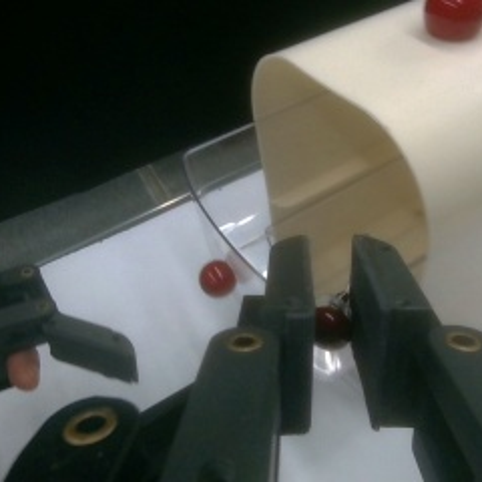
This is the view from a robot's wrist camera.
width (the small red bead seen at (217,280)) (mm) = 16
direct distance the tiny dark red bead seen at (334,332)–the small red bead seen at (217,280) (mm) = 109
